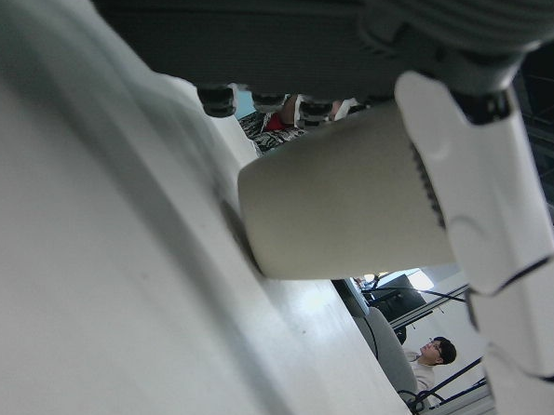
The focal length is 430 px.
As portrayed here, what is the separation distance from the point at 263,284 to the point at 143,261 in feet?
0.33

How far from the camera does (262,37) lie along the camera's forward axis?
79mm

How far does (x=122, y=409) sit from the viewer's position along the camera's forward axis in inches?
2.40

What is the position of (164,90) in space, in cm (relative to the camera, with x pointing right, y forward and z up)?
(-5.1, 19.5, 5.3)

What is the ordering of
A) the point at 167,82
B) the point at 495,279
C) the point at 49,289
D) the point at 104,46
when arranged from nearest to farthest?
the point at 49,289 < the point at 495,279 < the point at 104,46 < the point at 167,82

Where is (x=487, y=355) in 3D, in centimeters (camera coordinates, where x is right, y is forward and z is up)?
(4.4, 9.1, -3.1)

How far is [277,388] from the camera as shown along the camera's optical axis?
0.431 feet

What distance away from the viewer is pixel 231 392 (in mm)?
99

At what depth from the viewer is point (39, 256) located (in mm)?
61

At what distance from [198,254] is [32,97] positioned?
61 mm

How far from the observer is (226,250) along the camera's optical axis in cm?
15.7

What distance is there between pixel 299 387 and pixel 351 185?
7.5cm

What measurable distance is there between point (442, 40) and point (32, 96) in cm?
7.3

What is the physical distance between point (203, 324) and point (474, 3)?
8.4cm

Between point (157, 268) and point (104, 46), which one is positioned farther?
point (104, 46)

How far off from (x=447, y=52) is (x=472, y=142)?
0.02m

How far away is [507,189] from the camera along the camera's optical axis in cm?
7.3

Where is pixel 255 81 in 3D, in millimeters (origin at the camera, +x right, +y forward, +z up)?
(-5, 91, 27)

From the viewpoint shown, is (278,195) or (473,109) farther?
(278,195)

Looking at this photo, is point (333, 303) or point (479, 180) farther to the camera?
point (333, 303)

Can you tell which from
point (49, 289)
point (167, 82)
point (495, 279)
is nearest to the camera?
point (49, 289)

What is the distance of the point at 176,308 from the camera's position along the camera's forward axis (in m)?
0.09

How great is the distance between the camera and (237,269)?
0.519ft
